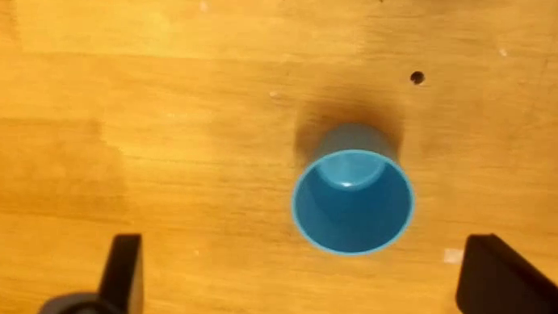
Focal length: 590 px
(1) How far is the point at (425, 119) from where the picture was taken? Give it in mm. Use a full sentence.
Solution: The camera sees the point at (425, 119) at a depth of 463 millimetres.
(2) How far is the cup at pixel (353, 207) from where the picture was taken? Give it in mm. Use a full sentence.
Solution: The camera sees the cup at pixel (353, 207) at a depth of 473 millimetres.
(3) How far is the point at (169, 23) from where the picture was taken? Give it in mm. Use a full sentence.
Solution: The camera sees the point at (169, 23) at a depth of 456 millimetres.
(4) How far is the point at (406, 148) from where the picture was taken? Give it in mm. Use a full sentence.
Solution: The camera sees the point at (406, 148) at a depth of 473 millimetres.
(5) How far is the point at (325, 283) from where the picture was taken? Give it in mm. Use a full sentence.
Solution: The camera sees the point at (325, 283) at a depth of 524 millimetres.
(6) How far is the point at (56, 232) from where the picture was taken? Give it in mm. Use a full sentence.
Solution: The camera sees the point at (56, 232) at a depth of 538 millimetres.
